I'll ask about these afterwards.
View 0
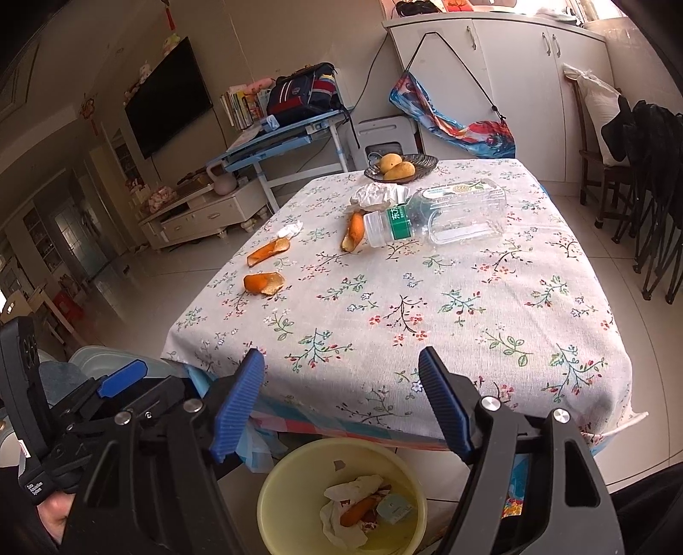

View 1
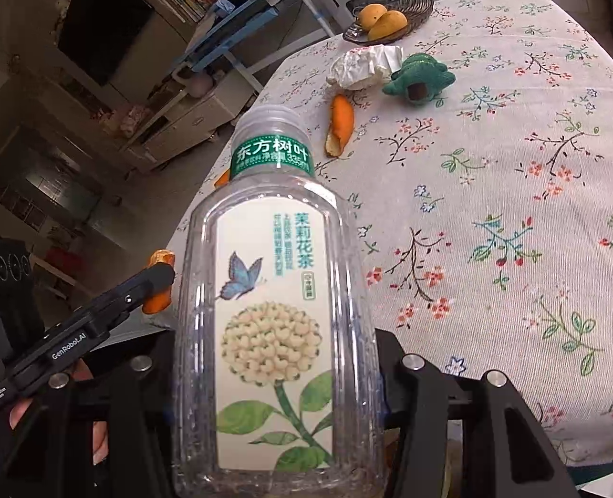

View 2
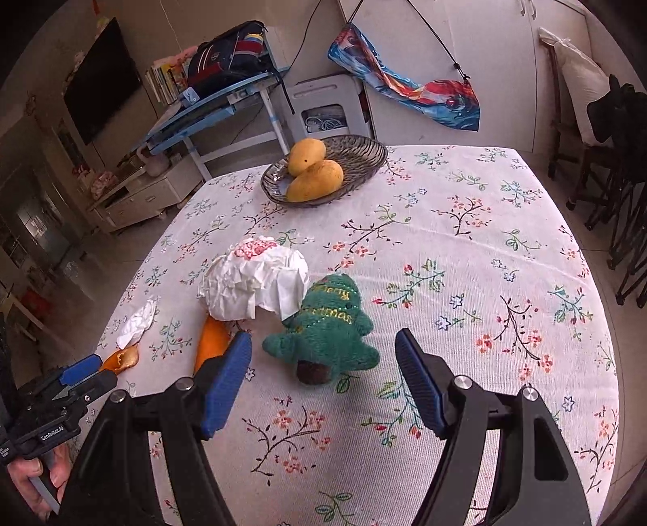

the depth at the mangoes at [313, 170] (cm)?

Depth: 23.4cm.

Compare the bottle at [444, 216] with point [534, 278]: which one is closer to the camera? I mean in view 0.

Point [534, 278], I think.

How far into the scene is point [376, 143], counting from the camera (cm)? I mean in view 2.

About 26.8cm.

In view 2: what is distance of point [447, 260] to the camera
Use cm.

Estimated at 16.3cm.

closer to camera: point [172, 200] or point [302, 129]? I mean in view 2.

Closer: point [302, 129]

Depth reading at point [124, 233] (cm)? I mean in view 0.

Maybe 306.5cm.

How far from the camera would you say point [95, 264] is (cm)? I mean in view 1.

Looks like 248.9cm.

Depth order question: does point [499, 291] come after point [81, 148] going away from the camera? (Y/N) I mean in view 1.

N

